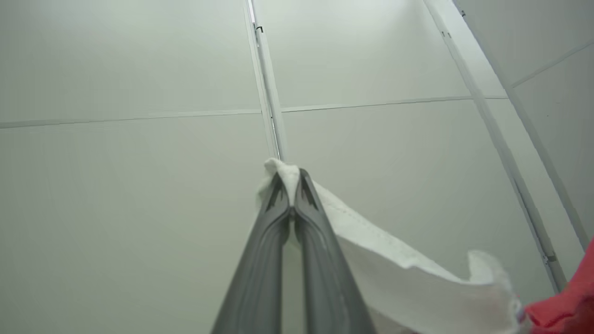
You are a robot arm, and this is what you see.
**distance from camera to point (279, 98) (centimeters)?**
approximately 89.0 cm

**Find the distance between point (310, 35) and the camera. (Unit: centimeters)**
approximately 102.8 cm

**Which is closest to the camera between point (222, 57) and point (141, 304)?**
point (141, 304)

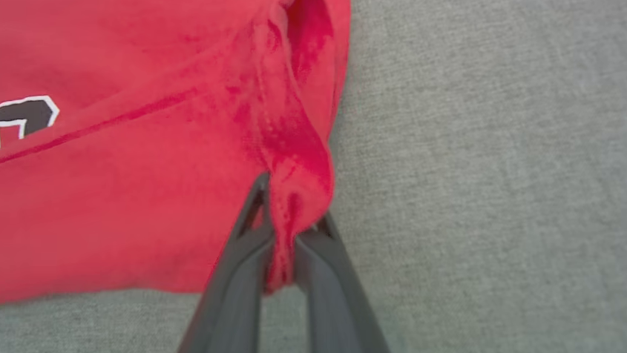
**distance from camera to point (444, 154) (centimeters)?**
approximately 13.6 cm

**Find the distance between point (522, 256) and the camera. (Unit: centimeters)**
approximately 12.3 cm

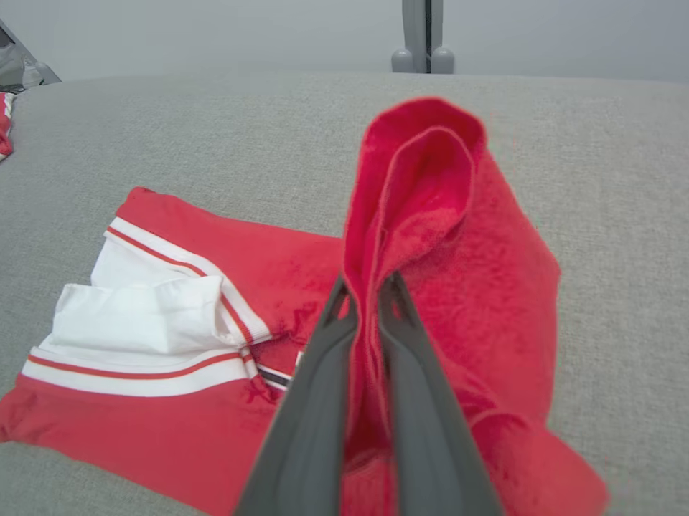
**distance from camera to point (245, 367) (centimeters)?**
approximately 19.6 cm

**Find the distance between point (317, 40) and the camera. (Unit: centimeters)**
approximately 63.3 cm

